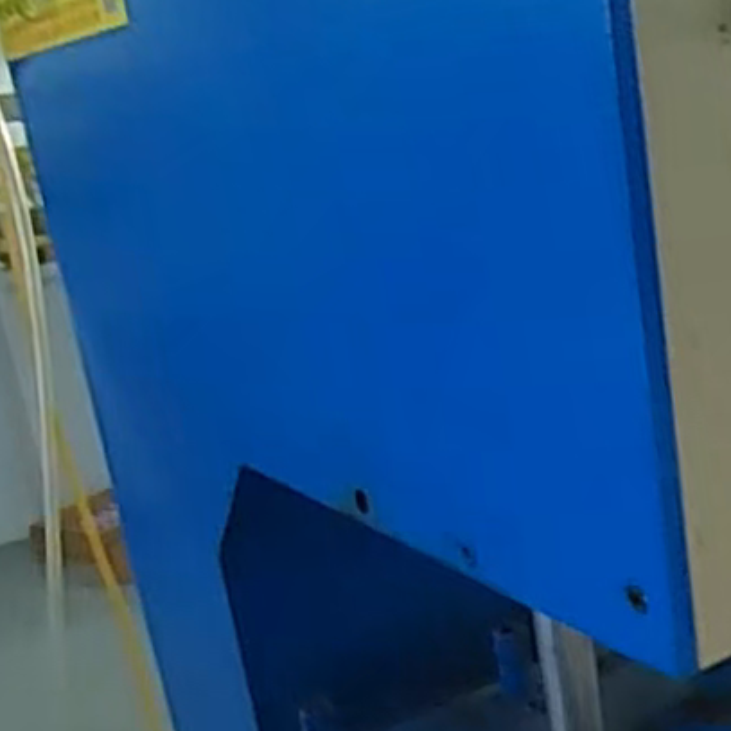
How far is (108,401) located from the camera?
3.529 feet

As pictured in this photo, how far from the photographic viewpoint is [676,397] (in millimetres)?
412

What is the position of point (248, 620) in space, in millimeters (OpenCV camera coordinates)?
(-78, 172, 850)

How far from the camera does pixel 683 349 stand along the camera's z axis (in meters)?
0.410

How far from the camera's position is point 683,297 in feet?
1.339

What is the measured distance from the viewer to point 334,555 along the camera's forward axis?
2.672ft

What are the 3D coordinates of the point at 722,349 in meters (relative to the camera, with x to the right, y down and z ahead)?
(0.121, -0.006, 0.419)

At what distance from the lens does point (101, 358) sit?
107.0 cm

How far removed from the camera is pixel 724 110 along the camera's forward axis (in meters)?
0.408

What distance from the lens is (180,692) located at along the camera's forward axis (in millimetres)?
1116

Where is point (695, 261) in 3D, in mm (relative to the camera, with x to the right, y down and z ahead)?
(108, -34, 409)

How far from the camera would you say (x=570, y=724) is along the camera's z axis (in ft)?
2.098
